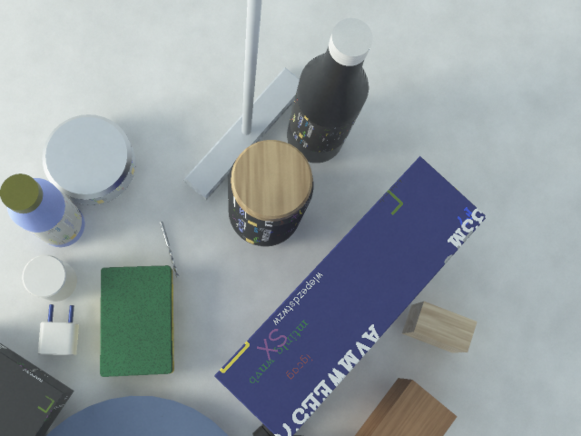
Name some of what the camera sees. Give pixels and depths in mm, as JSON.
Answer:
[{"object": "block", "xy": [439, 327], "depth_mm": 659}, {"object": "sponge", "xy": [136, 321], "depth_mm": 660}]

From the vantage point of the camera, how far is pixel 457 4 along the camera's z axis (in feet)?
2.555

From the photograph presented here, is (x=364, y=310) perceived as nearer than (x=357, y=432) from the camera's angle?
Yes

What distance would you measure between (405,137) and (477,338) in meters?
0.219

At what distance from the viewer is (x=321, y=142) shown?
65.9cm

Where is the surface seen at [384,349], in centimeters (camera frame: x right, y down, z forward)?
(9.3, 13.0, 69.9)

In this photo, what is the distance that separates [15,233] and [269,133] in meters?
0.271

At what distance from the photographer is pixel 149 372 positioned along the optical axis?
2.139 ft

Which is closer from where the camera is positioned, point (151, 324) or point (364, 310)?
point (364, 310)

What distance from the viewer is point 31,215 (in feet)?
1.896

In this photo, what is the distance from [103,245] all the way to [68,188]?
67 mm

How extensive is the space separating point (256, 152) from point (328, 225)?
0.161m

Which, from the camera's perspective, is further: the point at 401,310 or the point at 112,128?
the point at 112,128

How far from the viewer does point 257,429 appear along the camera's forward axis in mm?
664

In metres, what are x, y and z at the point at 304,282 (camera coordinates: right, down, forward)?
(0.008, 0.039, 0.421)

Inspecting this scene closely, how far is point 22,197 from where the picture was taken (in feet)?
1.831

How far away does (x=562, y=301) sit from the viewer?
2.373ft

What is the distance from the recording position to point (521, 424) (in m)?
0.696
